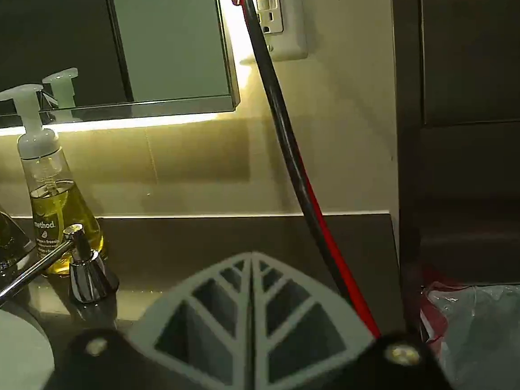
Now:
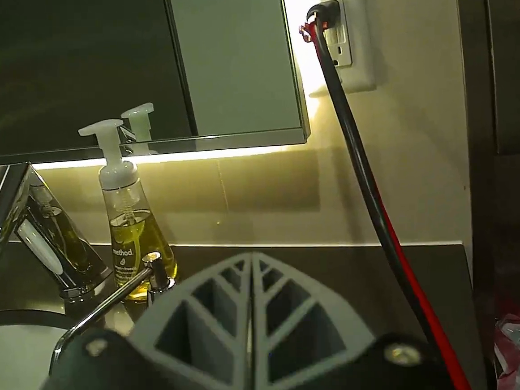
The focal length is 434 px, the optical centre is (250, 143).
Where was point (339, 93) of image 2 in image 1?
[266, 60]
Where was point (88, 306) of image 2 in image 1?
[8, 281]
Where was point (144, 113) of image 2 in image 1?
[68, 78]
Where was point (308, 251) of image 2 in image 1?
[239, 221]
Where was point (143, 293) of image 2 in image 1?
[65, 266]
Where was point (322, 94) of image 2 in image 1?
[251, 61]
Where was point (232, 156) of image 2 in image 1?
[159, 124]
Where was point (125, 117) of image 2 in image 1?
[46, 82]
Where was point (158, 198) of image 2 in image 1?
[83, 169]
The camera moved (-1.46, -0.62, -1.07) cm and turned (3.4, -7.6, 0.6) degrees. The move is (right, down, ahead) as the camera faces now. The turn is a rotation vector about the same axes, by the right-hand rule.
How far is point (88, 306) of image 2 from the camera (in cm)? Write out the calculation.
Same point in image 1: (8, 281)
Lens distortion: too large to triangulate
Depth ≈ 50.6 cm
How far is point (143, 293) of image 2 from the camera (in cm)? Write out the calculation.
Same point in image 1: (65, 266)
Lens distortion: too large to triangulate
Depth ≈ 46.5 cm
